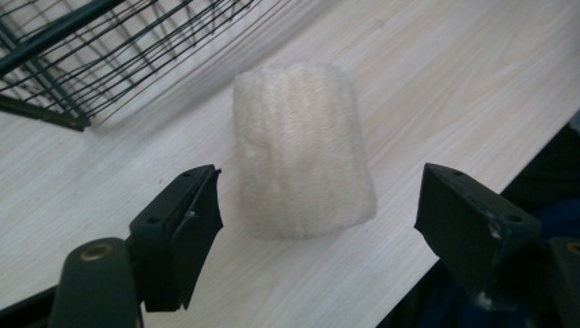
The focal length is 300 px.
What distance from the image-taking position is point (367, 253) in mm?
197

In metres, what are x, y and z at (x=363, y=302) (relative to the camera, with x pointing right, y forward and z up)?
(0.048, 0.196, -0.092)

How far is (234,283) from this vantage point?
17.9 centimetres

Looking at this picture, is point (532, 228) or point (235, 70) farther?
point (235, 70)

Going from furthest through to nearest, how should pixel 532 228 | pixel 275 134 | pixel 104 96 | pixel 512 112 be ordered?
pixel 512 112
pixel 104 96
pixel 275 134
pixel 532 228

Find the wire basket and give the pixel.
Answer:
(82, 47)

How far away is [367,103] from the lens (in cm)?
19.8

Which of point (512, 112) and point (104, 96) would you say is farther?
point (512, 112)

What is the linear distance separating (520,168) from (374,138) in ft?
0.402

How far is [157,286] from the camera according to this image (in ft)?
0.221

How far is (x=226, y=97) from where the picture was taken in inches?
7.02

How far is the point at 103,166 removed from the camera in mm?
164

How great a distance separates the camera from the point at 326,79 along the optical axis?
12.7 centimetres

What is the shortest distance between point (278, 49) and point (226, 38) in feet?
0.105

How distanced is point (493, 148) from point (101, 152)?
0.261m

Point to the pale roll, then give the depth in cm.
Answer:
[301, 149], 12.4 cm

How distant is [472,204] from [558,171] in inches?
11.58

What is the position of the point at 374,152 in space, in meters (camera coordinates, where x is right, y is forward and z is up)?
(0.056, 0.199, 0.008)

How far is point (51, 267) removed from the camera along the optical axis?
15.8cm
